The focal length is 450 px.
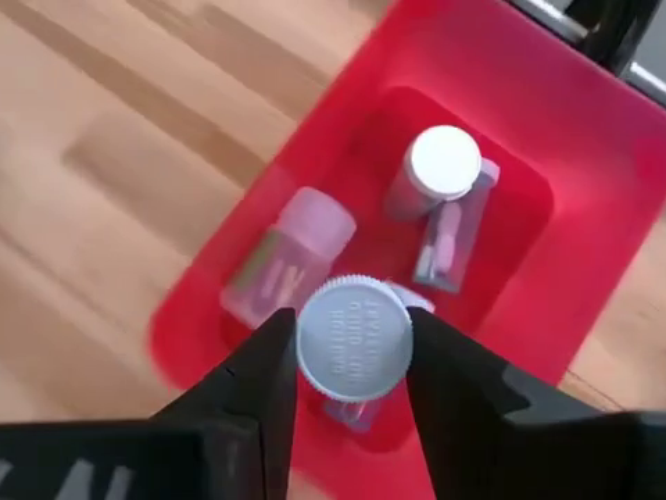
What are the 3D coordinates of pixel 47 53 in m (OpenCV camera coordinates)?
(-0.149, -0.103, 0.226)

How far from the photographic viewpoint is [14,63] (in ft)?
0.732

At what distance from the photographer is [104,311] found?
0.210 m

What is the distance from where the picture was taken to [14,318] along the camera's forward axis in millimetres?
205

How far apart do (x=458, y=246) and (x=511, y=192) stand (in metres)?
0.050

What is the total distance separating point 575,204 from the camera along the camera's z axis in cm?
23.9

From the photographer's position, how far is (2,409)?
0.199 metres

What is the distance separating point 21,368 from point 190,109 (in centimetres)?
15.0

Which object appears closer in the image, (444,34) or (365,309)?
(365,309)

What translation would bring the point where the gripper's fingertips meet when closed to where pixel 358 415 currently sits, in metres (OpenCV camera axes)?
(0.006, 0.060, 0.104)

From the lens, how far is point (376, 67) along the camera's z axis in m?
0.226

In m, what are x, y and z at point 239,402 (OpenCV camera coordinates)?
(-0.013, 0.021, 0.062)

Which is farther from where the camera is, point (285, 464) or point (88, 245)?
point (88, 245)

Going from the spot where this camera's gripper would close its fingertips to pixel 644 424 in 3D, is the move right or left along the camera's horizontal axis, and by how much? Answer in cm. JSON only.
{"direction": "right", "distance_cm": 2.0}

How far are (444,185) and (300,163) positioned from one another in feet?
0.229

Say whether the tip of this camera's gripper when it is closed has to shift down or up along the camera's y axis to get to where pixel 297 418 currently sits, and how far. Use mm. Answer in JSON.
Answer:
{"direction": "down", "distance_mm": 61}

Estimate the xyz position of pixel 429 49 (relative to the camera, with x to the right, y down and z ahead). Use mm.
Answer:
(50, -105, 236)

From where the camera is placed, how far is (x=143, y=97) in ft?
0.747

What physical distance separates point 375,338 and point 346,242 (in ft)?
0.414

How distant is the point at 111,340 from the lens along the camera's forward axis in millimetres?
208

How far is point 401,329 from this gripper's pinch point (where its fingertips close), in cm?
1.9

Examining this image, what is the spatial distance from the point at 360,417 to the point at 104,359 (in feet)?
0.407

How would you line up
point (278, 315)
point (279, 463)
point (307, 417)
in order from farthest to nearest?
1. point (307, 417)
2. point (278, 315)
3. point (279, 463)

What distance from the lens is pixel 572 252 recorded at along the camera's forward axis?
23.2 cm

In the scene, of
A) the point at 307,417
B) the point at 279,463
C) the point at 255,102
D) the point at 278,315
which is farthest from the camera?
the point at 255,102

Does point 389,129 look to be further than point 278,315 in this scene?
Yes

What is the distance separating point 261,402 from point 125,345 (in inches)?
6.80
